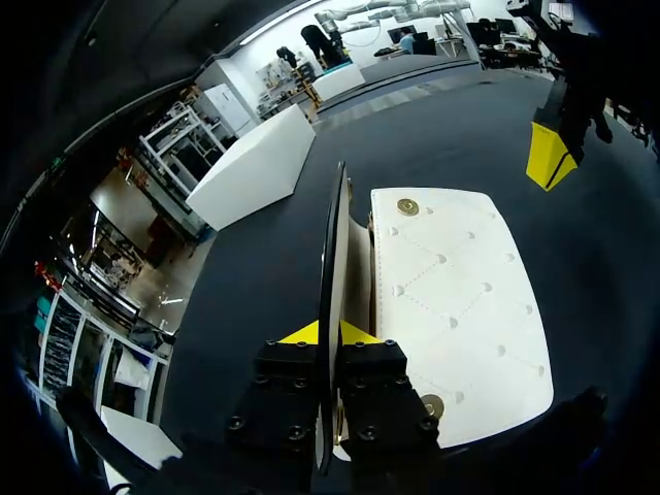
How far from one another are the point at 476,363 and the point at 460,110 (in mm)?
574

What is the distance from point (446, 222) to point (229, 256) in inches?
18.33

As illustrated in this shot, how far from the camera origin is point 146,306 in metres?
3.058

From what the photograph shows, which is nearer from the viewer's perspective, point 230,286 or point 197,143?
point 230,286

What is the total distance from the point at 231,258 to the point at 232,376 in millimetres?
280

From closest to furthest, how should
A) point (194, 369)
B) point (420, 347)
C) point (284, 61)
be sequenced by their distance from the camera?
point (420, 347) → point (194, 369) → point (284, 61)

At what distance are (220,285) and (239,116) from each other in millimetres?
4821

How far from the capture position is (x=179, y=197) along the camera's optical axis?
8.134 feet

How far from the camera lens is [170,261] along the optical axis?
3.523m

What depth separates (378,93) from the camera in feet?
2.903

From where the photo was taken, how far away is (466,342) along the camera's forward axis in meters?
0.095

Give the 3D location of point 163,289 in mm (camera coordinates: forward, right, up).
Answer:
(3030, -2982, -781)

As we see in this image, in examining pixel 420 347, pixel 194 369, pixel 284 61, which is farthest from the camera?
pixel 284 61

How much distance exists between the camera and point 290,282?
0.325 metres

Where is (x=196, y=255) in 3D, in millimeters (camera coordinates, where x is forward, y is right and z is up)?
(2948, -2072, -148)

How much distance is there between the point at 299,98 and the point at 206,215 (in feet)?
17.406

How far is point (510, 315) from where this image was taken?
0.314 ft

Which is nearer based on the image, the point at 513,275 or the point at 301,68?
the point at 513,275

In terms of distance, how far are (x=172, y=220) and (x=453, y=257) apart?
353.8 cm

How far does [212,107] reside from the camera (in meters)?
3.242

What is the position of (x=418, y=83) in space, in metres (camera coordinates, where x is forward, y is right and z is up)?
(0.792, 0.437, 0.805)

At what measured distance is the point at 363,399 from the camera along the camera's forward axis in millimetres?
59
